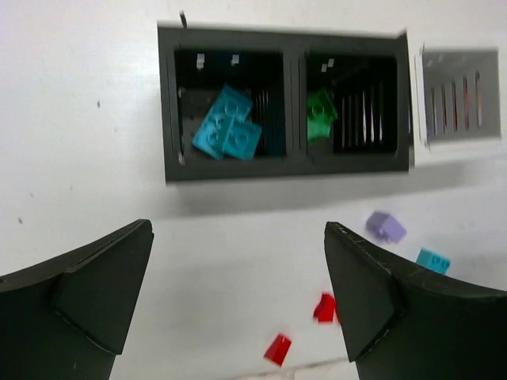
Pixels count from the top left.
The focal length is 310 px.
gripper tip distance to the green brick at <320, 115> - 8.2 inches
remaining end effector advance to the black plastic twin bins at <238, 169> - 2.7 inches
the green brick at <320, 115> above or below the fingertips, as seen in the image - above
